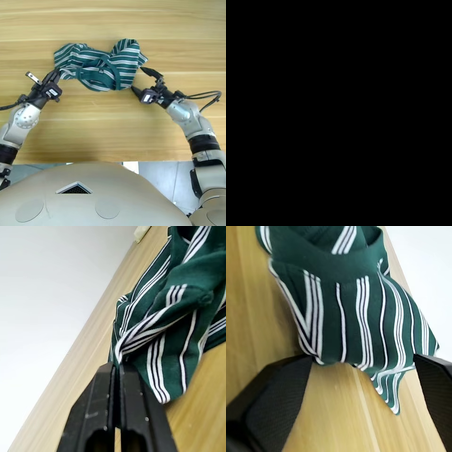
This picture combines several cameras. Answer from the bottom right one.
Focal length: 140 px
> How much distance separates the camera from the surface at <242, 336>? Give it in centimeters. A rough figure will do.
9
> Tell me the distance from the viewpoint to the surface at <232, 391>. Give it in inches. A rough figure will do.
3
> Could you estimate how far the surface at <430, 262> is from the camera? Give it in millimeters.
568
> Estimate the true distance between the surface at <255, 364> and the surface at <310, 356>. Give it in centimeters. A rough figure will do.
4
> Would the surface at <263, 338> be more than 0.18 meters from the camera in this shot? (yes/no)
No
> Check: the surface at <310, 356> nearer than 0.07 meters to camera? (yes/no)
No
